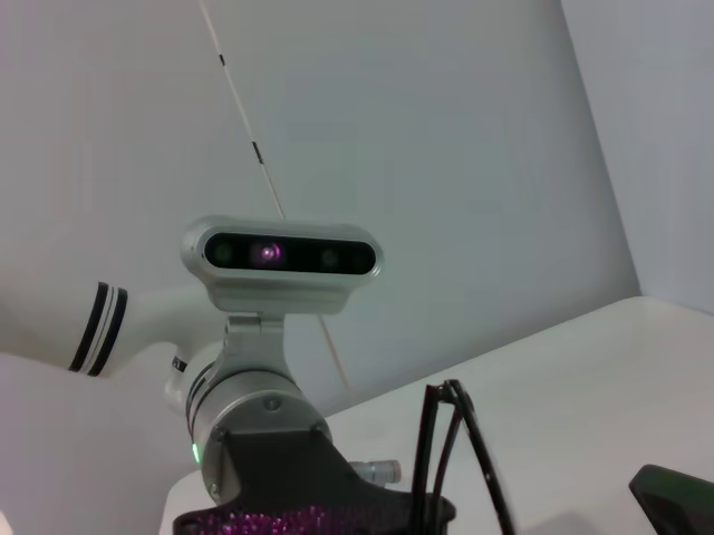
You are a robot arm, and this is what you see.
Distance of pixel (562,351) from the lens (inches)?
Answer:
28.2 inches
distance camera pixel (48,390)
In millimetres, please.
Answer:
637 millimetres
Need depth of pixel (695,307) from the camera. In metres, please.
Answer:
0.703 metres
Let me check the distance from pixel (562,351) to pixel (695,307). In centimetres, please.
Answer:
14.1 centimetres
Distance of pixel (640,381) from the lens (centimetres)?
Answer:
60.8 centimetres
